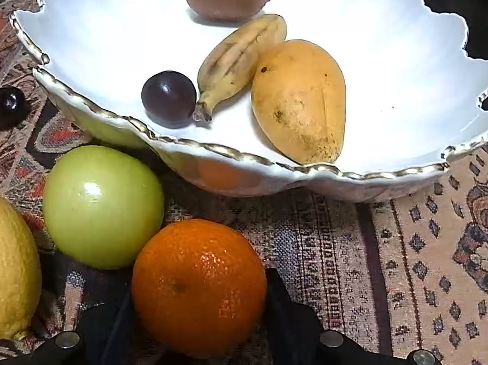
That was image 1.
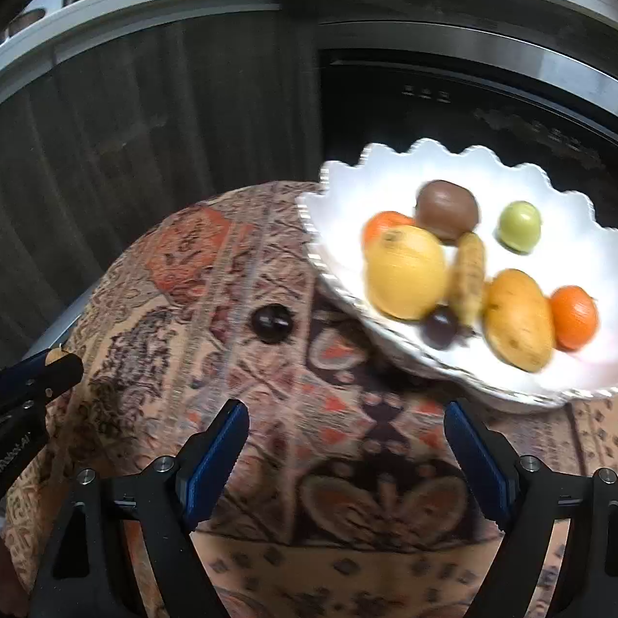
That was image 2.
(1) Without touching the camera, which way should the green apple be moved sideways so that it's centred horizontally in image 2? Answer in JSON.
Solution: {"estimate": "left"}
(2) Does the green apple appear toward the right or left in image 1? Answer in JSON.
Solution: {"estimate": "left"}
